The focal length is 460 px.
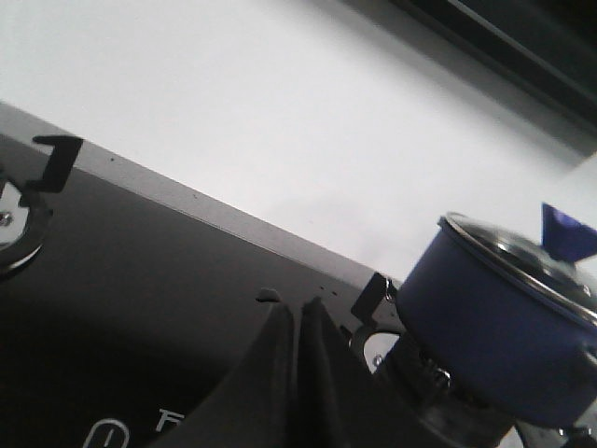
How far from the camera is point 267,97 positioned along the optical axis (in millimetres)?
544

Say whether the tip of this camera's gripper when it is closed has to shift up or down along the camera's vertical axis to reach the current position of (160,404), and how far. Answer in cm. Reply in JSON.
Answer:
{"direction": "down", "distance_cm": 7.6}

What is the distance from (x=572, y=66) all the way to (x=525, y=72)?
5.8 centimetres

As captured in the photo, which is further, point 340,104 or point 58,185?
point 340,104

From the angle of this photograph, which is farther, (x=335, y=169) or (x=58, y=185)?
(x=335, y=169)

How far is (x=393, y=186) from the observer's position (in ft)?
2.00

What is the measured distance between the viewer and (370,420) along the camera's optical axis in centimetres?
6.7

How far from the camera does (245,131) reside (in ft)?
1.82

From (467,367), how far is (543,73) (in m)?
0.36

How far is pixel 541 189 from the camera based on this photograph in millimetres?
640

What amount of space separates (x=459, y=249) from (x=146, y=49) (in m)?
0.39

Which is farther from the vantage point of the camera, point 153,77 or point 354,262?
point 354,262

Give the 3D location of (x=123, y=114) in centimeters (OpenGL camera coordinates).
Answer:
(-20.0, 10.4, -52.9)

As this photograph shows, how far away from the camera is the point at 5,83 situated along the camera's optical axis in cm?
50.0

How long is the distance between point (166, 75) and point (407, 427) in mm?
515

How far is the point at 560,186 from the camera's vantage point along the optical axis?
642mm

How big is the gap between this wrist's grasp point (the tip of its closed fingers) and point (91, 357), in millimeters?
191

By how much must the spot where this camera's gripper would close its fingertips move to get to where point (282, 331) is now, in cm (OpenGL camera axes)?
(-0.3, 0.7, 2.2)

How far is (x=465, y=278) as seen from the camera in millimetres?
316

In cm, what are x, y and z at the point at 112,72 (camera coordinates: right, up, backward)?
(-20.6, 14.7, -51.1)

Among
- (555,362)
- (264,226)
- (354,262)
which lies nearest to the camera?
(555,362)

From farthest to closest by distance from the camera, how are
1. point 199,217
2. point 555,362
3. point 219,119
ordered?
point 219,119 > point 199,217 > point 555,362

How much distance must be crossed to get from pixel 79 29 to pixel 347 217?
0.38 m

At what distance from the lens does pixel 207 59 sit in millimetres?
520

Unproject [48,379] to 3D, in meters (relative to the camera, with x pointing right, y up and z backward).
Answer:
(-0.126, -0.087, -0.233)

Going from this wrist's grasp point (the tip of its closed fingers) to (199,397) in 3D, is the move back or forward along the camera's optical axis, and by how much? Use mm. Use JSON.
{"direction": "forward", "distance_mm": 156}

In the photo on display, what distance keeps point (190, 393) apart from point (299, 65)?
1.265 ft
